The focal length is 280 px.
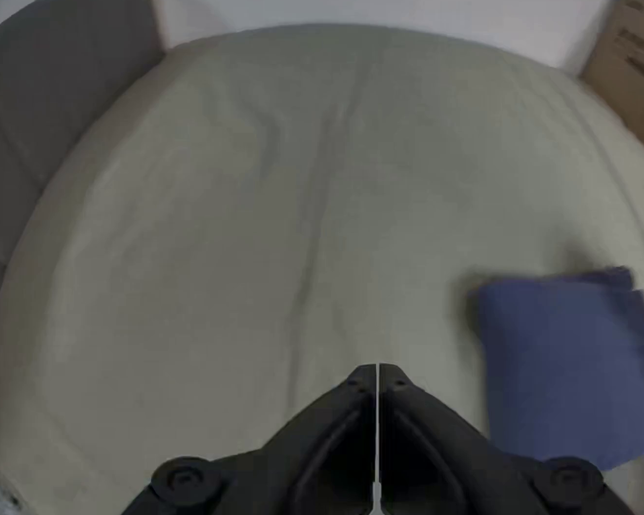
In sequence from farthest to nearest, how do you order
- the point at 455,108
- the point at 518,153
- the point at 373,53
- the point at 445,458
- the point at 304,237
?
1. the point at 373,53
2. the point at 455,108
3. the point at 518,153
4. the point at 304,237
5. the point at 445,458

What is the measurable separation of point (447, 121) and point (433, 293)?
26.9 centimetres

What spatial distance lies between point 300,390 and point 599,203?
1.465 feet

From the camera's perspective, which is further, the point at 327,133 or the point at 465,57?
the point at 465,57

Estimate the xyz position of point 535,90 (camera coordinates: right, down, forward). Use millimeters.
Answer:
(472, -396, 429)

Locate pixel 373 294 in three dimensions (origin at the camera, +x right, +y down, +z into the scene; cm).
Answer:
(4.0, 2.9, 21.4)

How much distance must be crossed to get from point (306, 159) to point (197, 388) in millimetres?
247

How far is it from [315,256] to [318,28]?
0.742 m

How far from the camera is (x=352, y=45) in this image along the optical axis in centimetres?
51.3

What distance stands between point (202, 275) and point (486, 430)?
25.8 cm

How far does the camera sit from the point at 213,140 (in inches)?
13.07

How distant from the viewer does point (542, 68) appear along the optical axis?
550 mm

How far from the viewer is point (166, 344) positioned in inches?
8.04

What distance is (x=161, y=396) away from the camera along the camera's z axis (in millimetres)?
183

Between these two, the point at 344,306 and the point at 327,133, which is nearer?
the point at 344,306

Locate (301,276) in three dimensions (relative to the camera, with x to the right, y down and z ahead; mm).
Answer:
(-17, 15, 227)

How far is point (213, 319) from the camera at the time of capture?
213mm

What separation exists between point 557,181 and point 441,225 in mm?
218

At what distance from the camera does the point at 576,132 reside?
34.6 centimetres

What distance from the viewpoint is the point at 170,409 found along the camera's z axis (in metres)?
0.178

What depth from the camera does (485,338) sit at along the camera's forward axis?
0.189 meters

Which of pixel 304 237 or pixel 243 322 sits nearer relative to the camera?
pixel 243 322

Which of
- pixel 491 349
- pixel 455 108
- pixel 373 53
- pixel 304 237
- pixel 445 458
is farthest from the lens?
pixel 373 53
